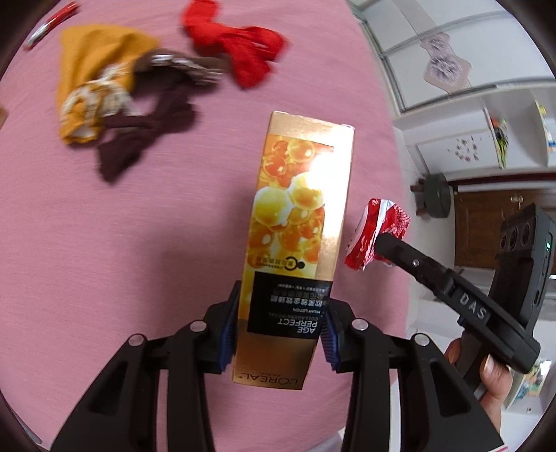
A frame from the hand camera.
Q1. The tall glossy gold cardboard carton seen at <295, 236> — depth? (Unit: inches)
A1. Somewhere near 3.1 in.

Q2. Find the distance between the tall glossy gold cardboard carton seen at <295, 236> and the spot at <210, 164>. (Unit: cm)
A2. The distance is about 13.2 cm.

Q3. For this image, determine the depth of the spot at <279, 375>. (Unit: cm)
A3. That's 8.6 cm.

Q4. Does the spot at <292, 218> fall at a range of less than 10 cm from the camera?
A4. Yep

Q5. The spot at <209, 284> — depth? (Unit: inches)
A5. The camera is 6.9 in from the spot at <209, 284>.

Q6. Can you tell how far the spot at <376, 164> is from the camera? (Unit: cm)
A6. Depth: 28.9 cm.

